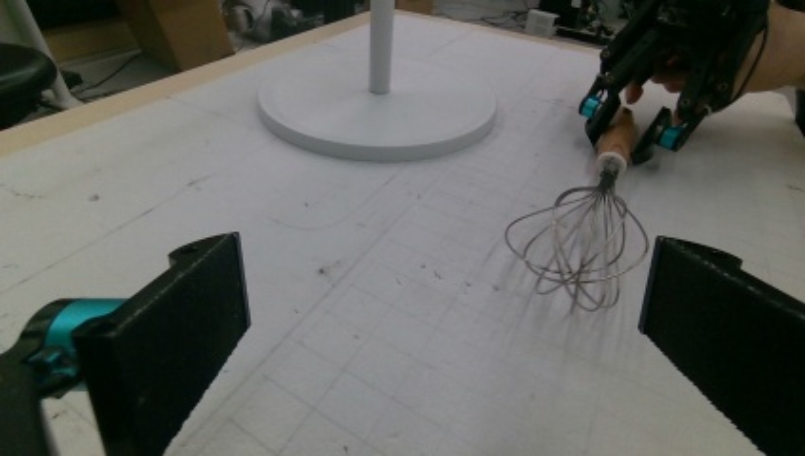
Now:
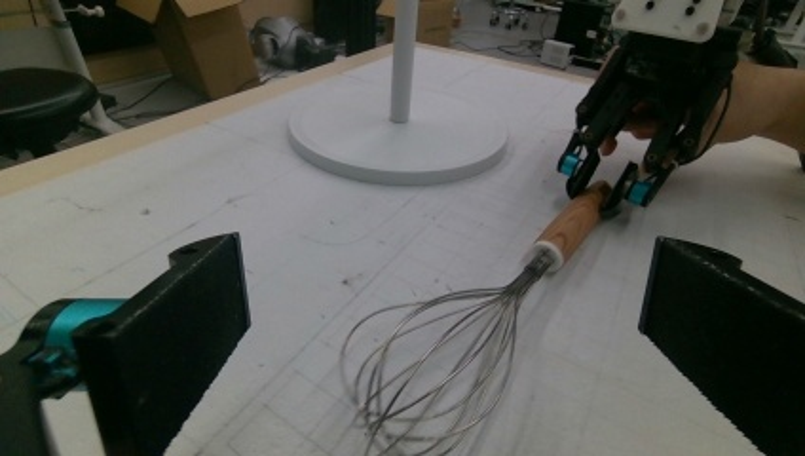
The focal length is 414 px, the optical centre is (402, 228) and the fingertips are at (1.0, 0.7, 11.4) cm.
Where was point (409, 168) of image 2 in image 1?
[390, 142]
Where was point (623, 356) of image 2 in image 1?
[632, 344]
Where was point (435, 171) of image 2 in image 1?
[419, 146]
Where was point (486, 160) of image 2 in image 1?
[475, 132]
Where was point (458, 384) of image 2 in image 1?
[451, 386]
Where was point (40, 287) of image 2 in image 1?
out of view
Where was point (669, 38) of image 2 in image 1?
out of view
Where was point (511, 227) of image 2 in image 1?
[504, 204]
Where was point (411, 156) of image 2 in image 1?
[392, 130]
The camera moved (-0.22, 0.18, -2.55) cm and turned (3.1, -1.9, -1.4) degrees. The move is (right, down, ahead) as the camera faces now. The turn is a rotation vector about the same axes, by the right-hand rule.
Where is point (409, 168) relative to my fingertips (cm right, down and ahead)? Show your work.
Match in image 1: (390, 142)
Lens distortion: small
Corrected for the turn = (390, 142) rotated by (-3.1, 1.9, 1.4) degrees = (406, 165)
Shift in x = 406 - 409 = -3 px, too small to triangulate
Depth ≈ 32.6 cm
Right of the camera = (x - centre x) · depth / focal length = (409 - 402) · 32.6 / 414 = 0.6 cm
Down from the camera = (y - centre y) · depth / focal length = (168 - 228) · 32.6 / 414 = -4.7 cm
From the fingertips = (right, down, depth) - fingertips = (0.6, -4.7, 32.6) - (1.0, 0.7, 11.4) = (-0.4, -5.4, 21.2) cm
Would closing now pinch that exact spot? no
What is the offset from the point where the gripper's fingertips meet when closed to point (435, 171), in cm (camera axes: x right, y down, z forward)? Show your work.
Match in image 1: (419, 146)
Lens distortion: small
Corrected for the turn = (419, 146) rotated by (-3.1, 1.9, 1.4) degrees = (434, 170)
Shift in x = 434 - 435 = -1 px, too small to triangulate
Depth ≈ 32.5 cm
Right of the camera = (x - centre x) · depth / focal length = (435 - 402) · 32.5 / 414 = 2.6 cm
Down from the camera = (y - centre y) · depth / focal length = (171 - 228) · 32.5 / 414 = -4.5 cm
From the fingertips = (right, down, depth) - fingertips = (2.6, -4.5, 32.5) - (1.0, 0.7, 11.4) = (1.6, -5.2, 21.1) cm
Would closing now pinch that exact spot? no
